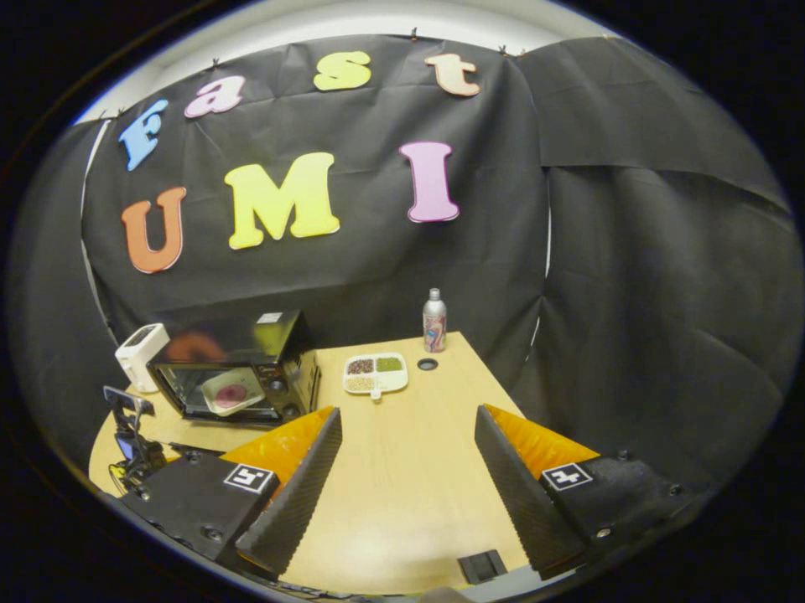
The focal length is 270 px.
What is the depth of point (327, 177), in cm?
69.8
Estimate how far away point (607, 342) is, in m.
0.655
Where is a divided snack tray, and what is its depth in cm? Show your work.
Position in the image: (373, 371)
Opposite edges: (342, 378), (407, 374)
Size in pixels = √((407 − 342)² + (378 − 374)²) = 65 px
Actual size ≈ 15.5 cm
Distance = focal length × actual size / size in pixels = 270 × 15.5 / 65 = 64.4 cm
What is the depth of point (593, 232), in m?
0.652
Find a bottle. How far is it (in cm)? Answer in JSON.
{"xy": [433, 306], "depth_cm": 68.0}
